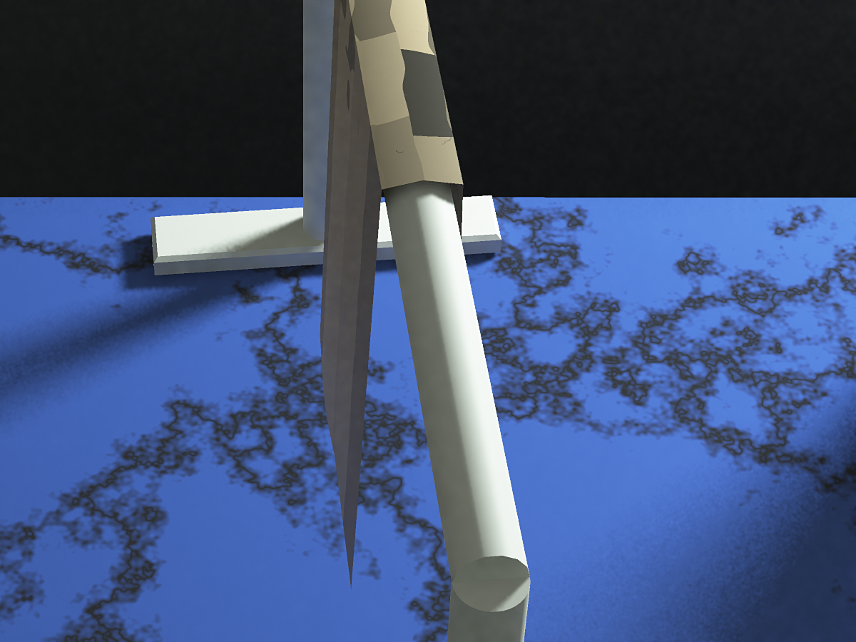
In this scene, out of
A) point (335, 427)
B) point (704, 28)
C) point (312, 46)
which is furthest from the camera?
point (704, 28)

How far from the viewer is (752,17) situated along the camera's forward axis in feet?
4.165

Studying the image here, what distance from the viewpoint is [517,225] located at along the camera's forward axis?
1.116m

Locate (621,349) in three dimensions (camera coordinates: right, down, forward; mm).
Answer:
(87, 13, 1063)

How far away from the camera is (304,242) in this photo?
108.6 centimetres

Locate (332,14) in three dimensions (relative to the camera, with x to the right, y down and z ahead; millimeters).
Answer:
(-40, -128, 991)

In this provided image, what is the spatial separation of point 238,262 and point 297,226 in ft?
0.109

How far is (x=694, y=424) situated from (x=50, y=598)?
288 mm

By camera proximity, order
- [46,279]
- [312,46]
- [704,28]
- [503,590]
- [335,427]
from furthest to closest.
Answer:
[704,28] > [46,279] > [312,46] > [335,427] > [503,590]

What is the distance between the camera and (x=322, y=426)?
102.4 cm

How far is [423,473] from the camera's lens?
1.008 m

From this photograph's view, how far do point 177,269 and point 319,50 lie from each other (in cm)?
13.7

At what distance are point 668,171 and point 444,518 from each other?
2.421ft

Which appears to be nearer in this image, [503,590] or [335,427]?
[503,590]

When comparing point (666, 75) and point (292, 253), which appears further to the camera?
point (666, 75)

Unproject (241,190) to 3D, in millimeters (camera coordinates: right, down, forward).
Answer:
(-106, -74, 1346)

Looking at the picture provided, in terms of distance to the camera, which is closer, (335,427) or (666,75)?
(335,427)

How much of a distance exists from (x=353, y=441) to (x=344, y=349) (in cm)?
3.5

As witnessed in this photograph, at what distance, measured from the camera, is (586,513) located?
99.6cm

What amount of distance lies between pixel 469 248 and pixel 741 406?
0.489ft

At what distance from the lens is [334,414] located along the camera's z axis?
88.6 centimetres

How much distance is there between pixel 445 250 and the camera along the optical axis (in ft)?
2.286

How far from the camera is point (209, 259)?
1.079m
